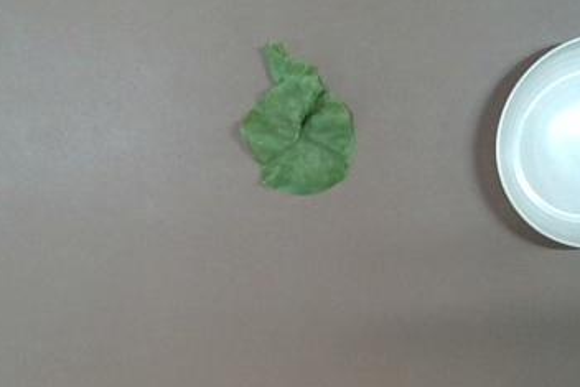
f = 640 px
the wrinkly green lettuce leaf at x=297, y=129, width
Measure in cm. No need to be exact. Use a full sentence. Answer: Side to side, the width of the wrinkly green lettuce leaf at x=297, y=129 is about 10 centimetres.
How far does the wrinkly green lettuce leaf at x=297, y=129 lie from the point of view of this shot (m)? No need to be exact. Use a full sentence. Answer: Relative to the camera, the wrinkly green lettuce leaf at x=297, y=129 sits at a depth of 0.60 metres.
